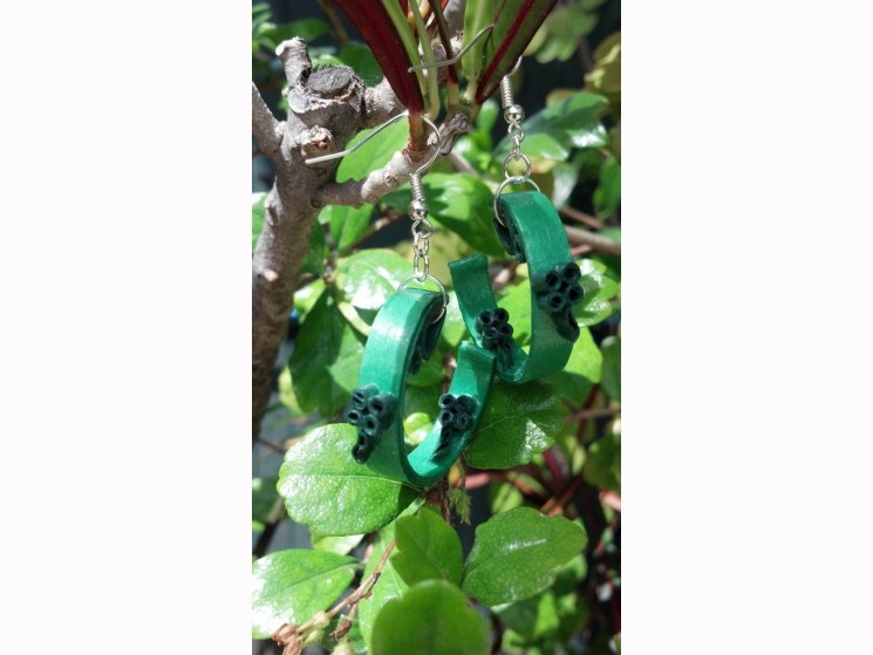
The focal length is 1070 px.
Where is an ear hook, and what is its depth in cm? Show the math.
Location: (418, 219)
Opposite edges: (423, 116), (432, 322)
Span in the image = √((432 - 423)² + (322 - 116)²) = 206 px
True span ≈ 3.1 cm
Depth = focal length · true span / span in the image = 1070 · 3.1 / 206 = 16.1 cm
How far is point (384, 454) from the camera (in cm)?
14.7
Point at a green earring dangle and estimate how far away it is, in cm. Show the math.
Location: (406, 357)
Opposite edges: (413, 484), (427, 122)
Span in the image = √((427 - 413)² + (484 - 122)²) = 362 px
True span ≈ 5.0 cm
Depth = focal length · true span / span in the image = 1070 · 5.0 / 362 = 14.8 cm
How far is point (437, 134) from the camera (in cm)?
15.3
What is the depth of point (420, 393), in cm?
18.6
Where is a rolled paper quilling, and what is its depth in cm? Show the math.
Location: (547, 290)
Opposite edges: (524, 191), (526, 381)
Span in the image = √((526 - 524)² + (381 - 191)²) = 190 px
True span ≈ 2.7 cm
Depth = focal length · true span / span in the image = 1070 · 2.7 / 190 = 15.2 cm
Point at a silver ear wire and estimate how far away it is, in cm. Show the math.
Location: (357, 144)
Opposite edges: (307, 165), (425, 118)
Span in the image = √((425 - 307)² + (165 - 118)²) = 127 px
True span ≈ 1.9 cm
Depth = focal length · true span / span in the image = 1070 · 1.9 / 127 = 16.0 cm
